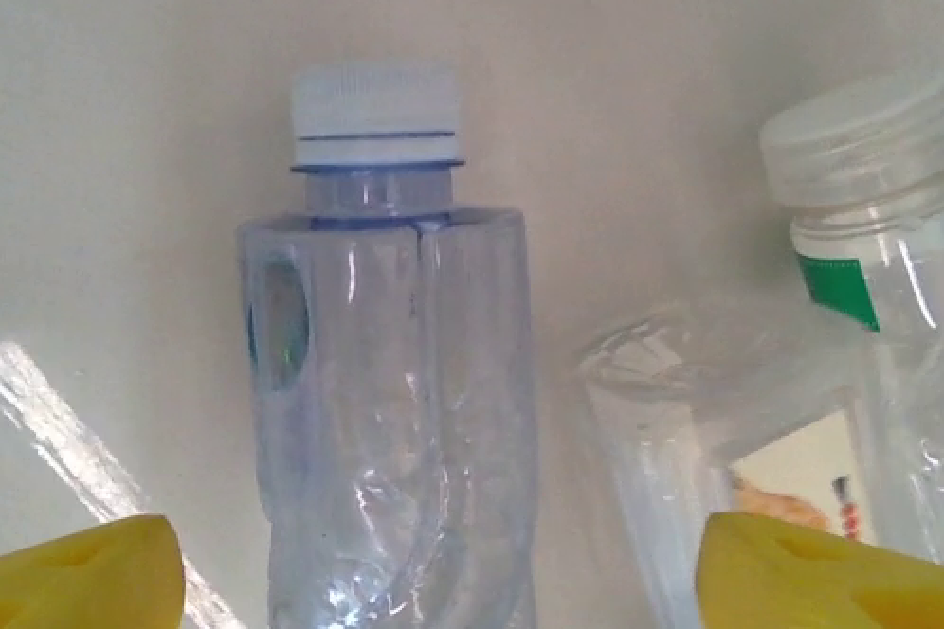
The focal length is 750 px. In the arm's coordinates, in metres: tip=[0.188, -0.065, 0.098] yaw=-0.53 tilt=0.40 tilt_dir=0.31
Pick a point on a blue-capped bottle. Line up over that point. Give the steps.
Blue-capped bottle: at (383, 290)
Where the gripper would land: (383, 453)
Gap right in the picture: about 0.001 m
Gap up in the picture: about 0.028 m
Picture right, in the arm's axes = (cos(yaw), sin(yaw)) = (cos(-0.53), sin(-0.53)) = (0.863, -0.506)
Picture up, in the arm's axes = (-sin(yaw), cos(yaw)) = (0.506, 0.863)
Move = gap right * picture right + gap up * picture up = 0.001 * (0.863, -0.506) + 0.028 * (0.506, 0.863) = (0.015, 0.024) m
Target = tip + move = (0.188, -0.065) + (0.015, 0.024) = (0.203, -0.041) m
Length of the move = sqrt(0.015^2 + 0.024^2) = 0.028 m
Lined up before the move (within 0.02 m)? 0.028 >= 0.02, so no
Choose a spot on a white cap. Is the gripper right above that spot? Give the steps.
White cap: at (876, 135)
Where the gripper would land: (383, 453)
Gap right in the picture: about 0.104 m
Gap up in the picture: about 0.053 m
Picture right, in the arm's axes = (cos(yaw), sin(yaw)) = (cos(-0.53), sin(-0.53)) = (0.863, -0.506)
Picture up, in the arm's axes = (-sin(yaw), cos(yaw)) = (0.506, 0.863)
Move = gap right * picture right + gap up * picture up = 0.104 * (0.863, -0.506) + 0.053 * (0.506, 0.863) = (0.117, -0.007) m
Target = tip + move = (0.188, -0.065) + (0.117, -0.007) = (0.305, -0.072) m
Length of the move = sqrt(0.117^2 + (-0.007)^2) = 0.117 m
Lined up (within 0.02 m)? 0.117 >= 0.02, so no
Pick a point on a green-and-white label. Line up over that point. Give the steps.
Green-and-white label: at (835, 281)
Where the gripper would land: (383, 453)
Gap right in the picture: about 0.099 m
Gap up in the picture: about 0.022 m
Picture right, in the arm's axes = (cos(yaw), sin(yaw)) = (cos(-0.53), sin(-0.53)) = (0.863, -0.506)
Picture up, in the arm's axes = (-sin(yaw), cos(yaw)) = (0.506, 0.863)
Move = gap right * picture right + gap up * picture up = 0.099 * (0.863, -0.506) + 0.022 * (0.506, 0.863) = (0.097, -0.031) m
Target = tip + move = (0.188, -0.065) + (0.097, -0.031) = (0.285, -0.096) m
Length of the move = sqrt(0.097^2 + (-0.031)^2) = 0.102 m
Lined up before the move (within 0.02 m)? 0.102 >= 0.02, so no
